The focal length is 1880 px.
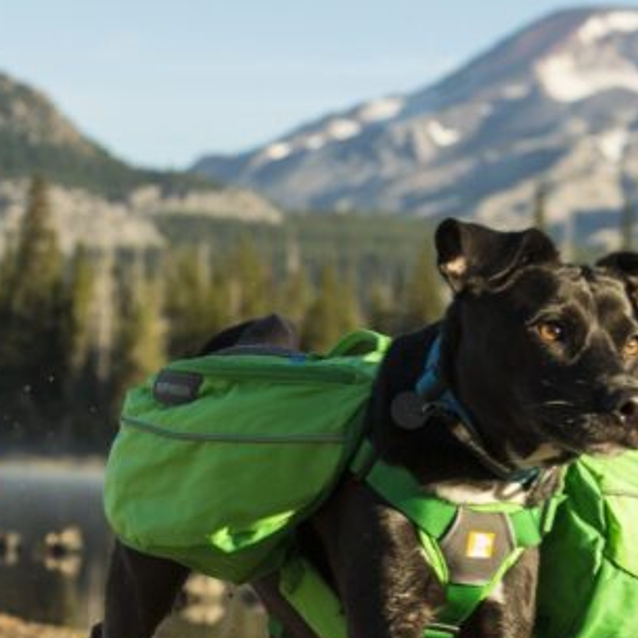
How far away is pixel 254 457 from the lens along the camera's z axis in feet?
24.3

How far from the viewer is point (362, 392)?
24.2 ft

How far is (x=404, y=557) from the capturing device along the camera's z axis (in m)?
6.79

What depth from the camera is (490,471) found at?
6.86 m

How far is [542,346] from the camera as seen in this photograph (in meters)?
6.54

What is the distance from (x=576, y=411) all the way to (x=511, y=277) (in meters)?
0.58

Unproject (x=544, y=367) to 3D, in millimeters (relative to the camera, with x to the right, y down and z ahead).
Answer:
(782, 167, 6513)

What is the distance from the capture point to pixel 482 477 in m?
6.87

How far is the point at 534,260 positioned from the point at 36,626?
60.6 feet

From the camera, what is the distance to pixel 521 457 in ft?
22.3

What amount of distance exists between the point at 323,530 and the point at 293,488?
0.79ft

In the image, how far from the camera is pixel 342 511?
7153 millimetres

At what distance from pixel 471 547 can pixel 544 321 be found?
91 centimetres

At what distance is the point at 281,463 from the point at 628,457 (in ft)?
4.97

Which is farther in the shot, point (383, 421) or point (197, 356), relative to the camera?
point (197, 356)

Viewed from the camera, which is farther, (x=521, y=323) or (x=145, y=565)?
(x=145, y=565)

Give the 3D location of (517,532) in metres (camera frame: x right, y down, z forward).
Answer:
(0.75, 0.80, 7.05)

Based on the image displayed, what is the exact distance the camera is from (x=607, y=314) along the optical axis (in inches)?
264

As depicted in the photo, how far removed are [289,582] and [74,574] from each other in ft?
96.6

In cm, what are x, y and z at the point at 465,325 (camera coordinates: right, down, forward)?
(53, 2, 684)
